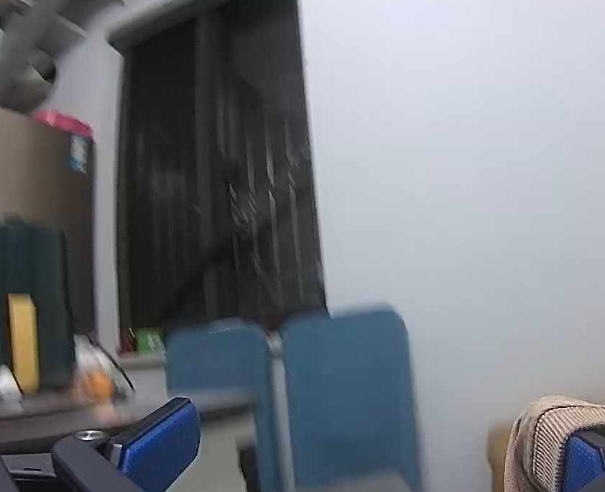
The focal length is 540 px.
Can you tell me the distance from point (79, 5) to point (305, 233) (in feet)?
5.067

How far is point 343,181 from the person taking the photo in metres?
1.541

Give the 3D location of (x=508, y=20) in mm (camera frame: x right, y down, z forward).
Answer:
(582, -668, 1382)

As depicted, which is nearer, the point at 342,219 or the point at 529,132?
the point at 529,132

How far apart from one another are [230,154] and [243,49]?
0.428m

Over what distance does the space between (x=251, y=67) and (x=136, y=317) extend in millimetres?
1025

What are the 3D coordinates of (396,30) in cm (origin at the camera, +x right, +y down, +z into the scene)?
(27.4, -66.4, 153.5)

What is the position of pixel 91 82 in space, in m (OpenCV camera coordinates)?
(-0.916, -0.704, 2.106)

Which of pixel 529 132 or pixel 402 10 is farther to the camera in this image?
pixel 402 10

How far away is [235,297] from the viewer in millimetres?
1784

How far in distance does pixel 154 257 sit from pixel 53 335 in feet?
3.969

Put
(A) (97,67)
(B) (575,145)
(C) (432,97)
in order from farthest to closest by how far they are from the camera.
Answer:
(A) (97,67)
(C) (432,97)
(B) (575,145)

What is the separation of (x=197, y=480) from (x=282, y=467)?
832 millimetres

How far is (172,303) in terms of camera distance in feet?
6.111

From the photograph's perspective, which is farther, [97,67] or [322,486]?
[97,67]

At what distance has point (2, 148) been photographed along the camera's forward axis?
158.2 centimetres

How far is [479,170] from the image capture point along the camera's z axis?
1.362 meters

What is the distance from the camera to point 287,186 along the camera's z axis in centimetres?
173.2

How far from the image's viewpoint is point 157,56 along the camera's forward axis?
6.998ft

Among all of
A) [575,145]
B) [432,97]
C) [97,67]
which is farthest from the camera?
[97,67]

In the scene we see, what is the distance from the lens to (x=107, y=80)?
2.125 meters

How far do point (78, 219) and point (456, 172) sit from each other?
1.371m

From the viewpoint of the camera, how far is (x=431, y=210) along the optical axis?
1.407 m
